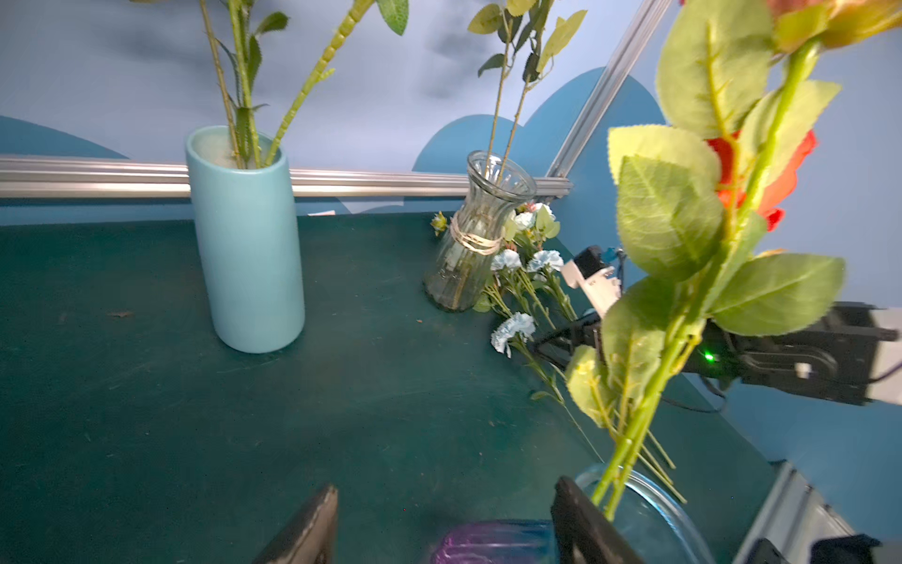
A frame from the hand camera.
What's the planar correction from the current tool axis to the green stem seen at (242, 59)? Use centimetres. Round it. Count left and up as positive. [15, 13]
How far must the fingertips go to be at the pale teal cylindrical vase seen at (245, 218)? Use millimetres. 256
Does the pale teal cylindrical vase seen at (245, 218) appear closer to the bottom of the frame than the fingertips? no
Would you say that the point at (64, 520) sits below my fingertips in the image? yes
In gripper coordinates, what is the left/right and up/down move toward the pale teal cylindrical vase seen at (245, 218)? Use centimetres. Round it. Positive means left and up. [16, 3]
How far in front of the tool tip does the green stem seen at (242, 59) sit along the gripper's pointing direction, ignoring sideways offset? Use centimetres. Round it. 22
